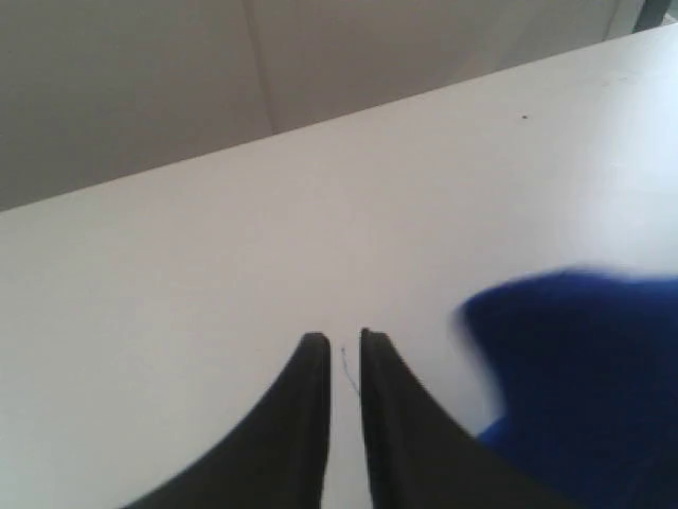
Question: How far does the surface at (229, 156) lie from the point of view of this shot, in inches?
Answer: The surface at (229, 156) sits about 11.3 in away.

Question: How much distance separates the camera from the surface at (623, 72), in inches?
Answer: Somewhere near 12.2 in.

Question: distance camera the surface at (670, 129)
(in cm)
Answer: That's 27.4 cm.

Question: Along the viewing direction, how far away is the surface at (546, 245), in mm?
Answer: Approximately 234 mm.

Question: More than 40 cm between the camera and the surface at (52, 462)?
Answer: No.

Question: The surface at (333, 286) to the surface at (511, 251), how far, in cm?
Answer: 8.1 cm or so.

